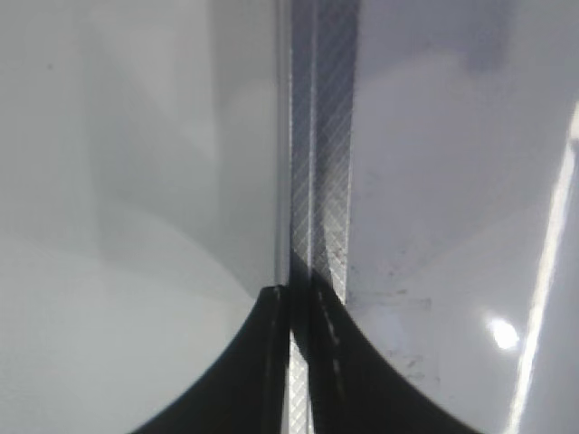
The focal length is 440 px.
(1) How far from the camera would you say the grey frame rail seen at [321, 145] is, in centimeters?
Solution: Roughly 12.1 centimeters.
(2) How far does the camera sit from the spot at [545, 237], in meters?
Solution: About 0.142 meters from the camera.
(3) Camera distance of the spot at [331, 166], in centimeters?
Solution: It's 12.3 centimeters away.
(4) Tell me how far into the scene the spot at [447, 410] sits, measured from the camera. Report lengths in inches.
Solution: Estimated at 6.1 inches.
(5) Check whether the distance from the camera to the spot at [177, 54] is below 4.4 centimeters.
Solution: nope
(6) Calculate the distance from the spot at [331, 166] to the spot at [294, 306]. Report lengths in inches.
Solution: Just about 1.7 inches.
